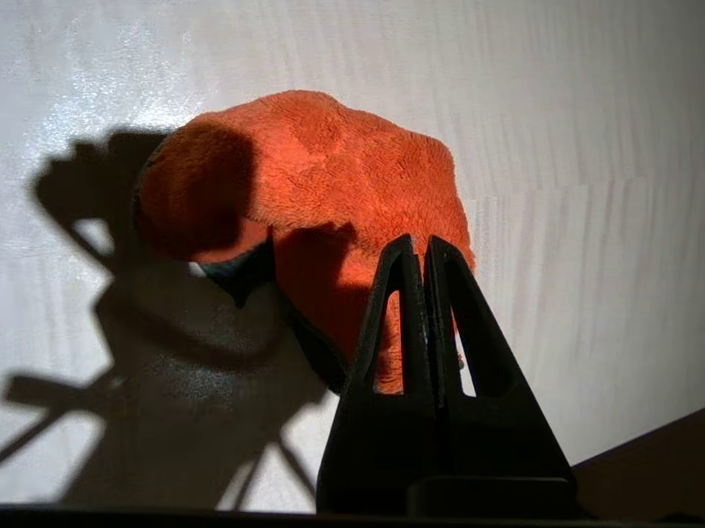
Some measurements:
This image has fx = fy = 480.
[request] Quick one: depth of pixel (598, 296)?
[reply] around 333 mm
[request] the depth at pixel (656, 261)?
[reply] around 354 mm
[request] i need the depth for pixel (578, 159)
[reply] around 309 mm
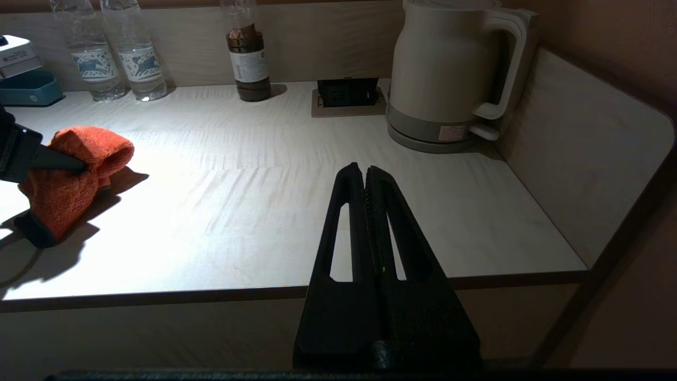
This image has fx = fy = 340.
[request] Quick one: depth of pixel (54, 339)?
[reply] around 348 mm
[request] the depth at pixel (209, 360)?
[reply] around 383 mm
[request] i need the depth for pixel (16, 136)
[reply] around 320 mm
